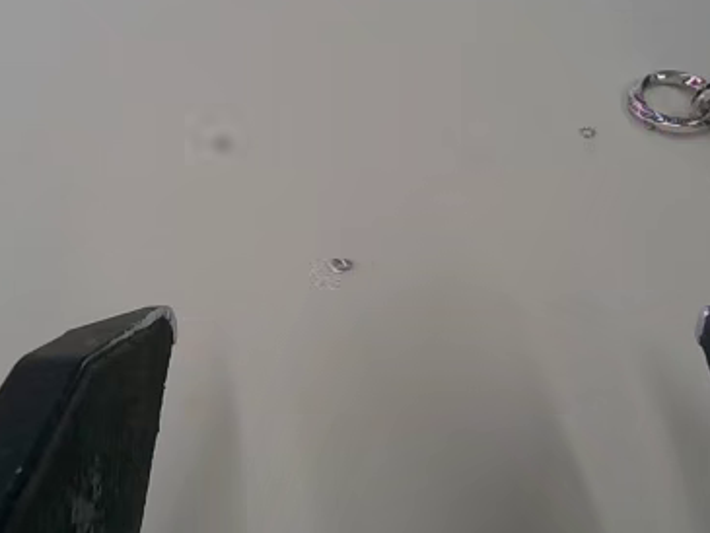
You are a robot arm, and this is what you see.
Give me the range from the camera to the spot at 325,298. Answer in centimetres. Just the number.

14.5

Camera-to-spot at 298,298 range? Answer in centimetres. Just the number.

14.6

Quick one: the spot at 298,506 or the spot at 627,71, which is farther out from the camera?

spot at 627,71

